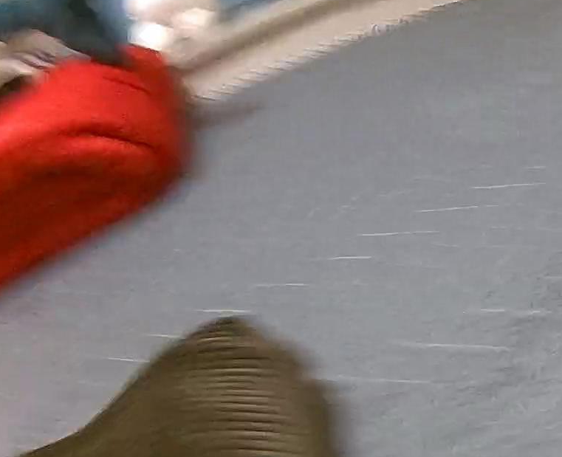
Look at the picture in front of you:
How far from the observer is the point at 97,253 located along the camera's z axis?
2.695ft

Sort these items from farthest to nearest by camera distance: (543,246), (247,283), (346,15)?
(346,15), (247,283), (543,246)

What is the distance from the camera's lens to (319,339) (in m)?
0.410

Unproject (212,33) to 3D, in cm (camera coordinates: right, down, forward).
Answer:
(-17.7, -47.2, 128.1)

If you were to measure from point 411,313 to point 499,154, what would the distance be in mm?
244

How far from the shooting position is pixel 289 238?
56.9cm

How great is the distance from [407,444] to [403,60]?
85.1 centimetres

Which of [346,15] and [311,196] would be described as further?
[346,15]

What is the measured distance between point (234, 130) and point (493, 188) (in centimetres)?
64.0

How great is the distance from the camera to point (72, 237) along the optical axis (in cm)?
83.0

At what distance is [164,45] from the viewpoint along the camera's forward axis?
50.10 inches

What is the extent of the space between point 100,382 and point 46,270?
450 millimetres

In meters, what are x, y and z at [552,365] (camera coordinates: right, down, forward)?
(0.158, 0.077, 0.289)

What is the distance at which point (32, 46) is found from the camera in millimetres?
927

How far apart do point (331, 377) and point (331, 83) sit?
2.577 feet

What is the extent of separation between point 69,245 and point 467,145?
1.995 feet

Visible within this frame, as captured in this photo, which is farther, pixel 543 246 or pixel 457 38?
pixel 457 38

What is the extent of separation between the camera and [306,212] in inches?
23.82

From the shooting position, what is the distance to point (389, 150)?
25.87 inches

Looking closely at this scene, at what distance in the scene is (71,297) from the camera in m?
0.726

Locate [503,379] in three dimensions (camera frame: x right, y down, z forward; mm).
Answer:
(130, 87, 299)

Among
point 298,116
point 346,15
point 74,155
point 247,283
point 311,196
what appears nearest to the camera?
point 247,283

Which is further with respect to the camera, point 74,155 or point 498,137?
point 74,155
